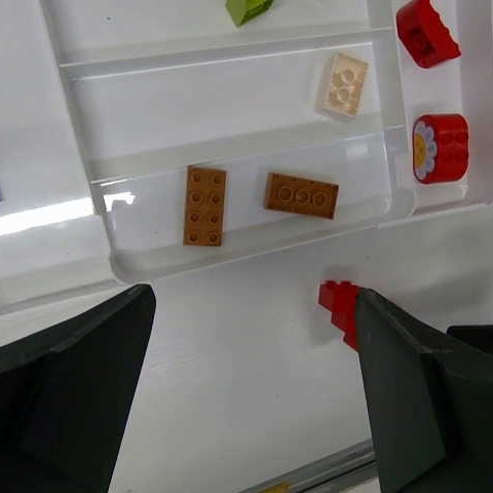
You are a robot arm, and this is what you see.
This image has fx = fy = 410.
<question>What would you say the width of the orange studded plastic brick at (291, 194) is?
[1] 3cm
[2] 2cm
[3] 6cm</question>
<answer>1</answer>
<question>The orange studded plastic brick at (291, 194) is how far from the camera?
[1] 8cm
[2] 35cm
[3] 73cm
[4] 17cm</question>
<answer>2</answer>
